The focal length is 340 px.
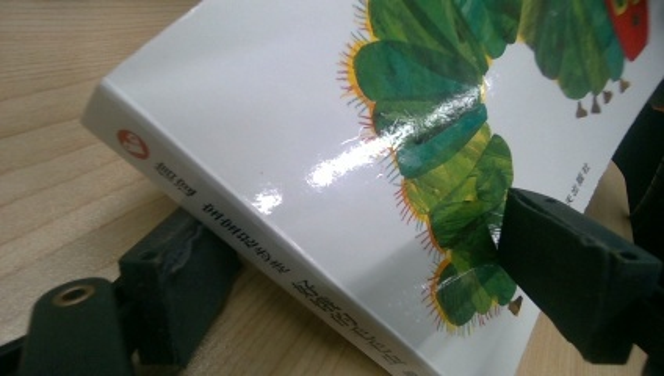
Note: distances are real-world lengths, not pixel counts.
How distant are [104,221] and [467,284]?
0.099 m

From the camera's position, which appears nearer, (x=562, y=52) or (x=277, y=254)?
(x=277, y=254)

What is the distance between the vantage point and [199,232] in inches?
2.67

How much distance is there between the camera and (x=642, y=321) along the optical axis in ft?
0.200

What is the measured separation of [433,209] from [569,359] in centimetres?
13.5

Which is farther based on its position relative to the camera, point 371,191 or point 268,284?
point 268,284

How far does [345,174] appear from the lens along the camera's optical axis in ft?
0.242

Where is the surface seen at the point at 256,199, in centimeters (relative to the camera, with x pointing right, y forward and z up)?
(-1.4, 6.4, -0.2)

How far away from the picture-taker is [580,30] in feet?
0.440

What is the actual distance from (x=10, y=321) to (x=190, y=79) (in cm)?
6.5

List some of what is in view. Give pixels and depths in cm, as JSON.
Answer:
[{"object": "cover", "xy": [298, 133], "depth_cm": 7.0}]

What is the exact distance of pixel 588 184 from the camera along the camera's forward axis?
5.19 inches

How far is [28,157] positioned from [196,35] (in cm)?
6.6

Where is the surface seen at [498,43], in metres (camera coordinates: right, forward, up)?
(0.051, 0.103, 0.044)

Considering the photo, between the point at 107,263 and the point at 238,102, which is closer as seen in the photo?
the point at 238,102

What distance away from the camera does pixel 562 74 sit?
126 mm

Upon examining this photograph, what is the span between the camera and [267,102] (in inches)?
2.66

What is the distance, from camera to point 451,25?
9.2 cm
